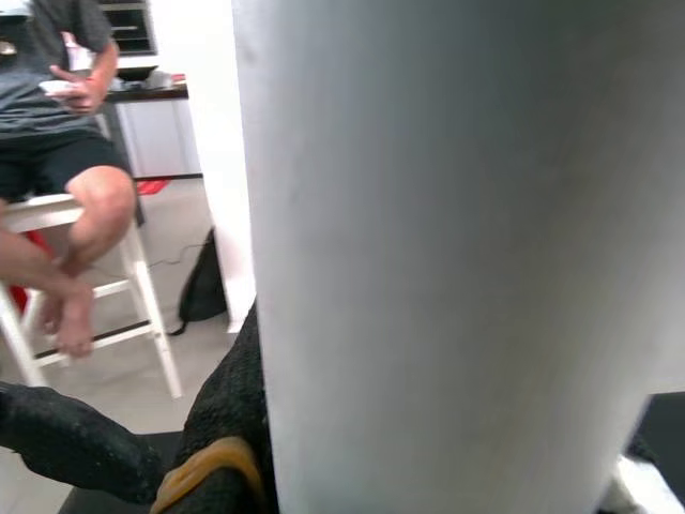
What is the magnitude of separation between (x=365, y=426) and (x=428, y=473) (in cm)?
1.2

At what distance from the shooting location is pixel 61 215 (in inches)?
39.04

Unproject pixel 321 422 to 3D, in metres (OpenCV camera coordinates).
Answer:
(-0.003, 0.024, 0.061)

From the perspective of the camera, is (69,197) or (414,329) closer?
(414,329)

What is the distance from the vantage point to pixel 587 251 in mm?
45

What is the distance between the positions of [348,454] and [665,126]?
0.179 ft

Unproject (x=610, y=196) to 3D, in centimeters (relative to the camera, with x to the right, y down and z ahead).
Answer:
(2.7, -0.6, 4.3)

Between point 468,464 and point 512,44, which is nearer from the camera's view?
point 512,44

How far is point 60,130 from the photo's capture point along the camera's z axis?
99.4 cm

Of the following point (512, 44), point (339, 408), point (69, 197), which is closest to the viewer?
point (512, 44)

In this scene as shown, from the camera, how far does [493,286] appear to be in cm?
4.8

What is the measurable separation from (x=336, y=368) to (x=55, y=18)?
120.9 cm

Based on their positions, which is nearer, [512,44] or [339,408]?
[512,44]

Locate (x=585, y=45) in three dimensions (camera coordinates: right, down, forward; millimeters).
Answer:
(22, -19, 38)

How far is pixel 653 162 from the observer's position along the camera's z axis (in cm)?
4.1

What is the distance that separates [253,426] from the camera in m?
0.067

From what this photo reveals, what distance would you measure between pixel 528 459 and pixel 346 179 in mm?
47

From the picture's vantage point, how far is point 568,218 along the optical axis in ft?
0.144

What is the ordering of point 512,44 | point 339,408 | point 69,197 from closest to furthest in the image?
point 512,44 < point 339,408 < point 69,197

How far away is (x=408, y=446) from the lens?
0.196 ft

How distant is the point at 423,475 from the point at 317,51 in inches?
2.25

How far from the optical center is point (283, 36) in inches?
1.70
